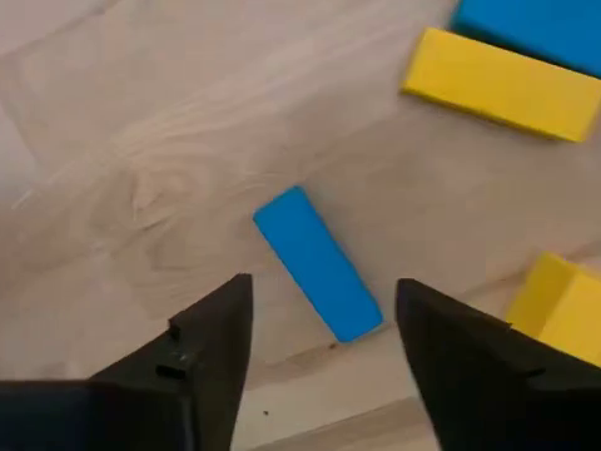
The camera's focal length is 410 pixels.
### Is the blue block at pixel (316,262) less than 17 inches out from the lens? Yes or no?
Yes.

### How far does the camera sit from the spot at (465,296)? Use a full sentence.
The spot at (465,296) lies at roughly 7.8 inches from the camera.

### The blue block at pixel (316,262) to the spot at (465,296), how far? Use a full sentence.
Measured point to point, the blue block at pixel (316,262) and the spot at (465,296) are 3.0 inches apart.

### I'd like the distance from the camera to the spot at (555,323). Use a full sentence.
The range from the camera to the spot at (555,323) is 6.8 inches.

### How far off is the spot at (51,51) from whoever took this picture? Use a full sentence.
In camera coordinates, the spot at (51,51) has a depth of 7.0 inches.

### How far is the spot at (475,149) located from the spot at (276,298)? Use a full sentence.
The distance of the spot at (475,149) from the spot at (276,298) is about 4.5 inches.

### Would the spot at (357,281) be more than 14 inches from the camera in this shot? Yes or no?
No.

### In three-dimensional space, how far apart are the spot at (357,281) and the spot at (51,51)? Use a full sentence.
The spot at (51,51) lies at a distance from the spot at (357,281) of about 6.8 inches.

